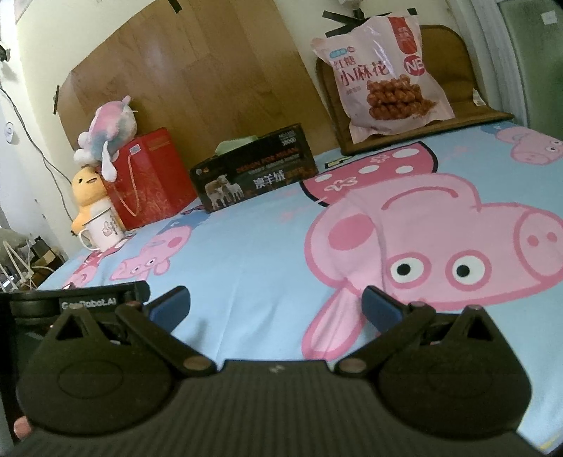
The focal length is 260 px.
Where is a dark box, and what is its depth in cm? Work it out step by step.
Location: (280, 159)
Endpoints: (195, 190), (309, 148)
Size in pixels = √((309 - 195)² + (190 - 148)²) = 121 px
Physical size ≈ 19.7 cm
Distance = focal length · physical size / size in pixels = 260 · 19.7 / 121 = 42.3 cm
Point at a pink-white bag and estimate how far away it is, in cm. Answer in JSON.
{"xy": [387, 91], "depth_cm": 39.0}
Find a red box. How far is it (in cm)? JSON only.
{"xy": [165, 191], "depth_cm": 53.7}
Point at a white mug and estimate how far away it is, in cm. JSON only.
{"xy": [104, 230], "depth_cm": 52.7}
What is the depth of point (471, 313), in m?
0.070
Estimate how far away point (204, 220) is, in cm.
42.0
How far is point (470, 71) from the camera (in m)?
0.397
